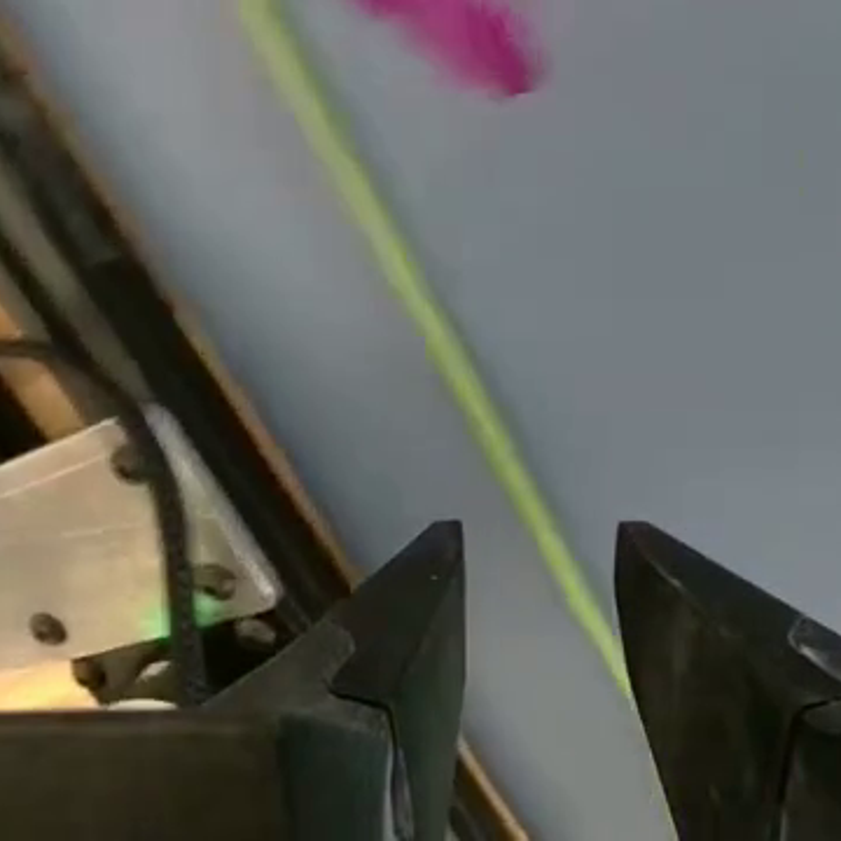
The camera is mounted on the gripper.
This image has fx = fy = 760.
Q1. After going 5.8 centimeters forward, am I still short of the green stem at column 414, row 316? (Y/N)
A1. N

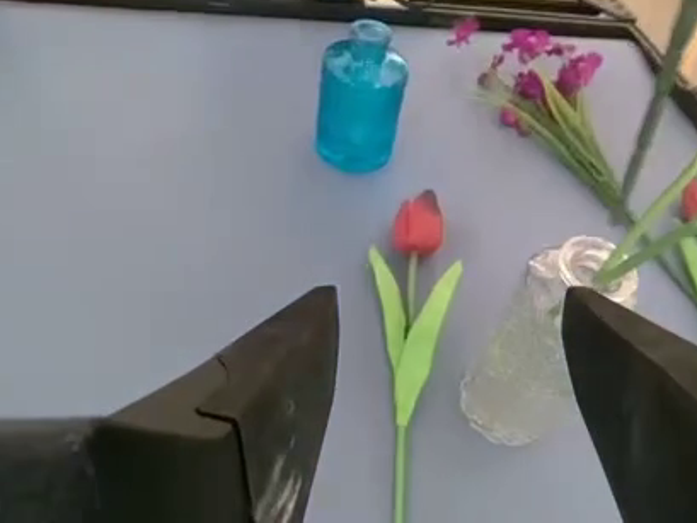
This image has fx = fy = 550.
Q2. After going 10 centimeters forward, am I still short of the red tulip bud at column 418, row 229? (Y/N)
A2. Y

